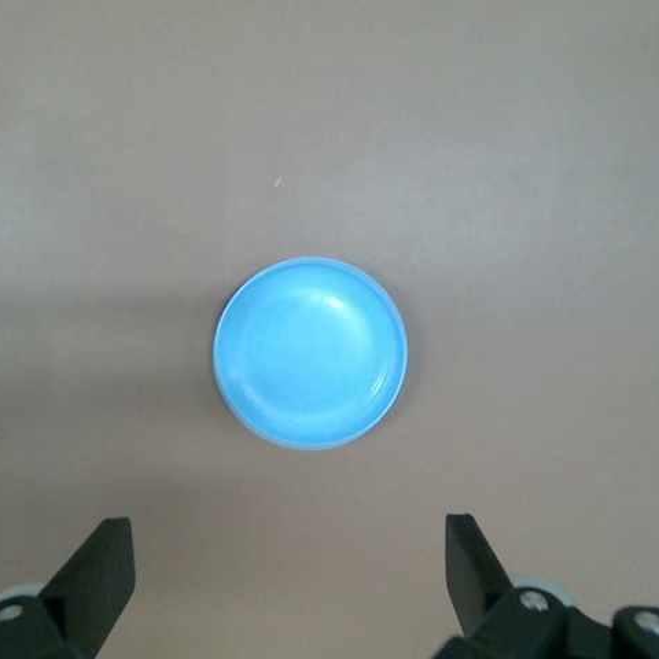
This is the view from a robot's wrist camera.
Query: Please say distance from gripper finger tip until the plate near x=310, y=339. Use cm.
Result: Roughly 39.3 cm.
